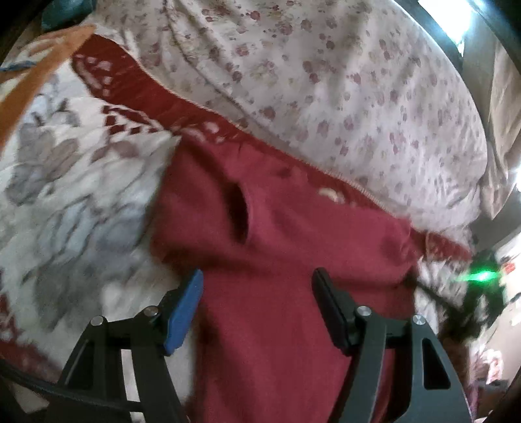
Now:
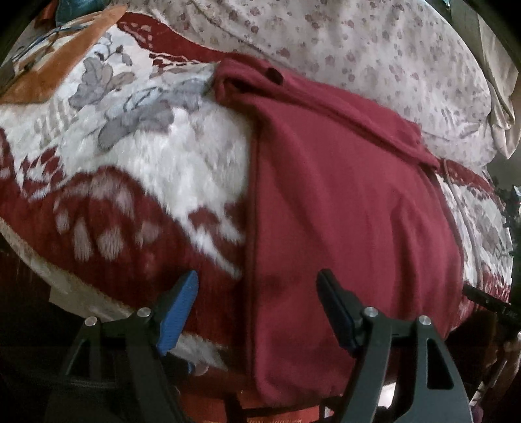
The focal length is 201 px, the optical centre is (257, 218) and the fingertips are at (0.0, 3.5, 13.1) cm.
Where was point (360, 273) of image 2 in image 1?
out of view
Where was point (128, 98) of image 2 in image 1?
[60, 218]
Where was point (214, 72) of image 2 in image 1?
[160, 182]
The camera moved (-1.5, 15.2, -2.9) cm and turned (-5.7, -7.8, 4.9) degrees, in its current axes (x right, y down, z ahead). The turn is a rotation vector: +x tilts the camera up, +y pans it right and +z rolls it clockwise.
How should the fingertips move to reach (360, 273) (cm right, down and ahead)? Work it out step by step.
Match in image 1: out of view, so can't triangulate
Depth by eye ≈ 13.9 cm
Right of the camera ≈ 8.1 cm
Down from the camera ≈ 4.3 cm
From the fingertips = (right, down, depth) - fingertips = (8.1, 4.3, 13.9) - (0.0, 3.5, 13.1) = (8.1, 0.8, 0.8) cm
Is that point where the fingertips would close? no
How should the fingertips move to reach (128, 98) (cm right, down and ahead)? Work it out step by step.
Match in image 1: (60, 218)
Lens distortion: too large to triangulate
Depth by eye ≈ 17.7 cm
Right of the camera ≈ -16.0 cm
Down from the camera ≈ -14.8 cm
From the fingertips = (right, down, depth) - fingertips = (-16.0, -14.8, 17.7) - (0.0, 3.5, 13.1) = (-16.0, -18.3, 4.6) cm
Is that point where the fingertips would close? no
